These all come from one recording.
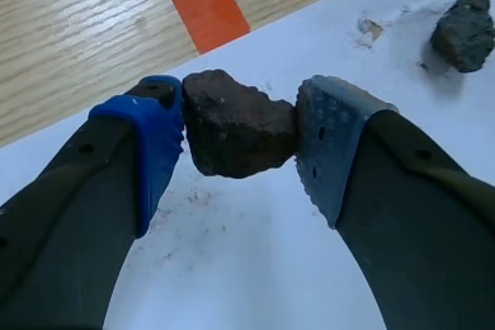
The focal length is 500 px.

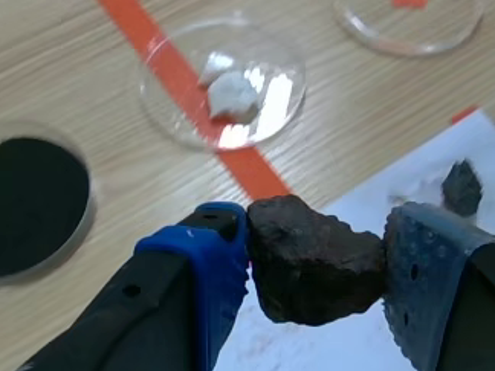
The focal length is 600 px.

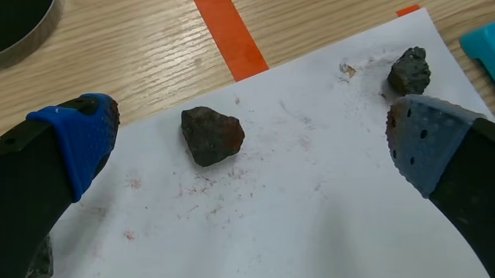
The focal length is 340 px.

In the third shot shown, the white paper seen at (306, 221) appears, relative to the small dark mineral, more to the right.
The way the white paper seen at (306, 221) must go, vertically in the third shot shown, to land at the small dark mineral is up.
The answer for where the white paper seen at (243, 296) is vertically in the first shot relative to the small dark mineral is down.
